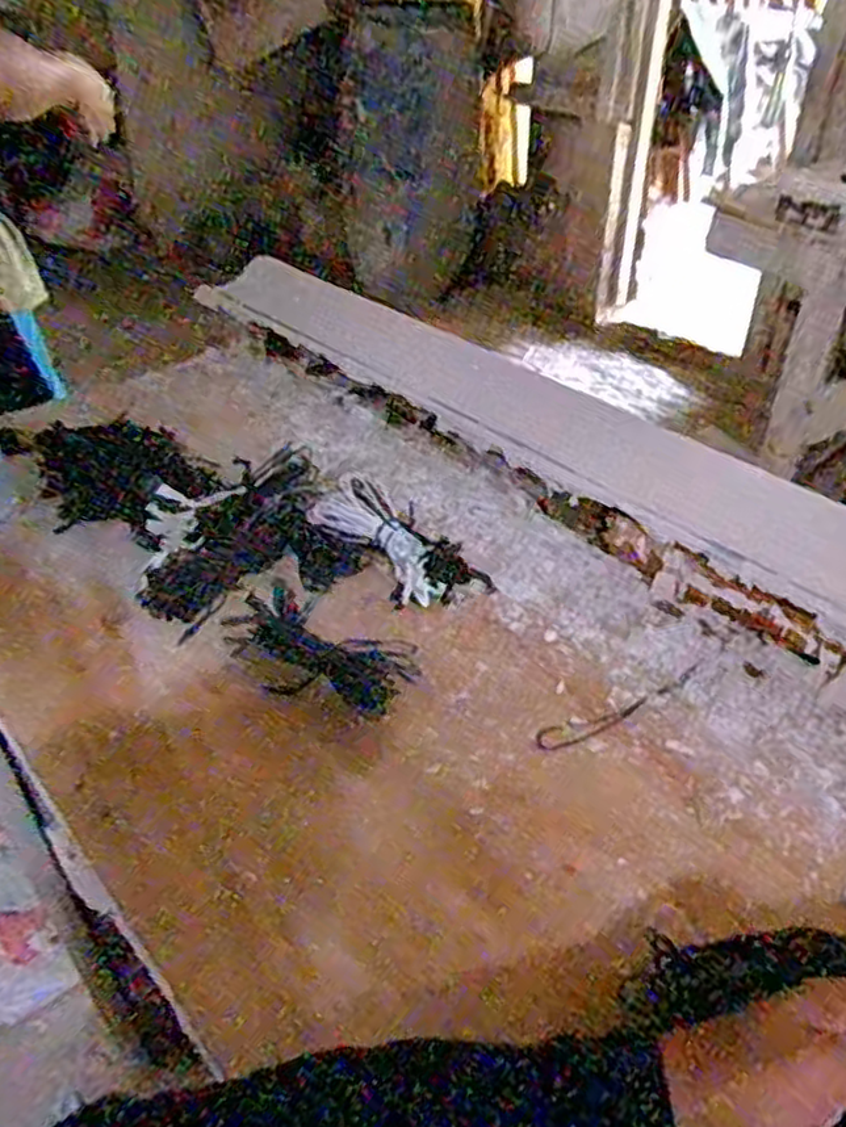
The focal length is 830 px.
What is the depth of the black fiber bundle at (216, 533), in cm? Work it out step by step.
Opposite edges: (137, 599), (305, 451)
True size ≈ 17.6 cm
Size in pixels = sqrt((305 - 137)^2 + (599 - 451)^2) = 224 px
Distance = focal length * true size / size in pixels = 830 * 17.6 / 224 = 65.2 cm
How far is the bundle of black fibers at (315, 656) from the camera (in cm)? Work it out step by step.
Opposite edges: (224, 619), (392, 702)
True size ≈ 13.2 cm
Size in pixels = sqrt((392 - 224)^2 + (702 - 619)^2) = 187 px
Distance = focal length * true size / size in pixels = 830 * 13.2 / 187 = 58.6 cm
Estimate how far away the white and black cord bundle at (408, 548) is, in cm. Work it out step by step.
Opposite edges: (335, 484), (454, 600)
True size ≈ 13.3 cm
Size in pixels = sqrt((454 - 335)^2 + (600 - 484)^2) = 166 px
Distance = focal length * true size / size in pixels = 830 * 13.3 / 166 = 66.5 cm
